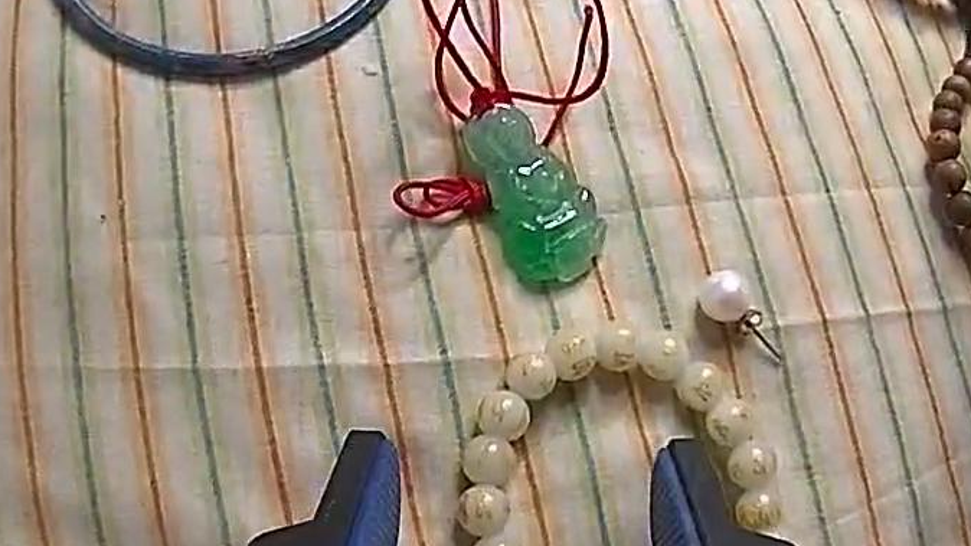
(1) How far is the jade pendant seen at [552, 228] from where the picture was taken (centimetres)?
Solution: Roughly 14.2 cm.
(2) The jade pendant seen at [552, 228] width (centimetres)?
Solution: Roughly 1.5 cm.
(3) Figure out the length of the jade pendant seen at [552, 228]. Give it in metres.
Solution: Roughly 0.031 m.
